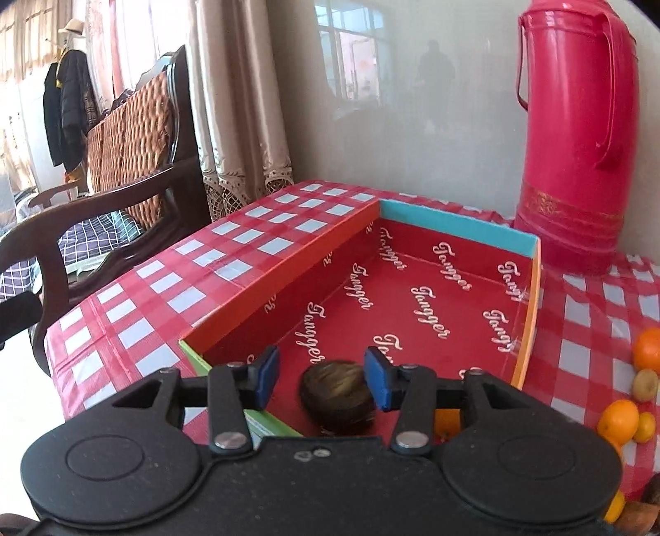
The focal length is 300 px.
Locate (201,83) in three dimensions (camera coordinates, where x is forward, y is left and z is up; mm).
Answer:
(475, 235, 385)

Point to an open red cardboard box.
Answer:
[532,289]

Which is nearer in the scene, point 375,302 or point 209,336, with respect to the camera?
point 209,336

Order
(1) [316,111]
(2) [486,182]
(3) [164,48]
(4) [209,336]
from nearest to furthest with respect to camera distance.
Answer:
(4) [209,336]
(2) [486,182]
(1) [316,111]
(3) [164,48]

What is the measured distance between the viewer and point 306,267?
0.231 meters

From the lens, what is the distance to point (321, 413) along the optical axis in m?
0.148

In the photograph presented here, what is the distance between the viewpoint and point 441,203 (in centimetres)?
42.3

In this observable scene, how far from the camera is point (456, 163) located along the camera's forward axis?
0.420 meters

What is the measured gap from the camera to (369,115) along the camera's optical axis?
0.472m

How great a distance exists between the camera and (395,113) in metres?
0.441

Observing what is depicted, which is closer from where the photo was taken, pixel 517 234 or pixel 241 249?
pixel 517 234

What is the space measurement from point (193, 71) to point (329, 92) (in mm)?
278

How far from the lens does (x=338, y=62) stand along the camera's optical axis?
0.447m

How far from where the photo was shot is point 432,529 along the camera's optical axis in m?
0.033

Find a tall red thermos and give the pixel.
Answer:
[578,136]

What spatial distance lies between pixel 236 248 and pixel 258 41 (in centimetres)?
41.6

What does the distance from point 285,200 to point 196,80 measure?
1.065 ft

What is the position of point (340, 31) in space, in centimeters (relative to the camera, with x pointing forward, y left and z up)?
(40.8, -3.2, 43.7)

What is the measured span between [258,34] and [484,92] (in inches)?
16.26
